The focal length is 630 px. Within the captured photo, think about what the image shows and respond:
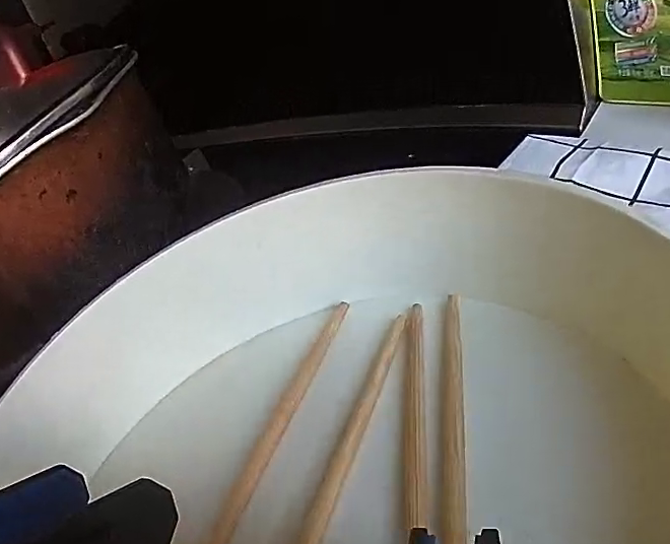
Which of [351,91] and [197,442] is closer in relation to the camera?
[197,442]

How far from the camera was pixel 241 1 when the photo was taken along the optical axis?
48.8cm

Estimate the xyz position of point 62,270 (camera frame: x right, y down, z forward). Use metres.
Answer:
(-0.124, -0.006, 0.265)

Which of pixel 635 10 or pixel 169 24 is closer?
pixel 635 10

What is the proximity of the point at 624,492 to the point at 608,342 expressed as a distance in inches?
2.28

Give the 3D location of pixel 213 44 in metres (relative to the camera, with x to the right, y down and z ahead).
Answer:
(-0.115, -0.210, 0.537)

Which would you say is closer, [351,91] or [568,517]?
[568,517]

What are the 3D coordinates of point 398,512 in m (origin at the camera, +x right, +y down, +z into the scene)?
(0.019, 0.075, 0.185)

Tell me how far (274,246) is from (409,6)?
241mm

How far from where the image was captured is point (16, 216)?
246 millimetres

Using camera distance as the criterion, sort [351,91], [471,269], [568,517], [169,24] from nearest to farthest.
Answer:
[568,517]
[471,269]
[351,91]
[169,24]

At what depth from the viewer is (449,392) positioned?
8.38 inches

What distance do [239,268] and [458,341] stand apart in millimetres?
100

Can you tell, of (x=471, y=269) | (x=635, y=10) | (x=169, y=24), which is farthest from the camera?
(x=169, y=24)

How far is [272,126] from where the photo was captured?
563 mm

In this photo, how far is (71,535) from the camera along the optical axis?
4.83 inches

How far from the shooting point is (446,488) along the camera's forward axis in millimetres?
184

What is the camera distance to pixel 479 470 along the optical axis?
0.186 metres

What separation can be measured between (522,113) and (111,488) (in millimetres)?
346

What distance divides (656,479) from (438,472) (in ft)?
0.230

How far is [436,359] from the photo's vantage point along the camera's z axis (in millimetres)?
229

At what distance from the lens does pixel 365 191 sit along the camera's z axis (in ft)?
0.800

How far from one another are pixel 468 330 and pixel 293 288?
0.267 ft
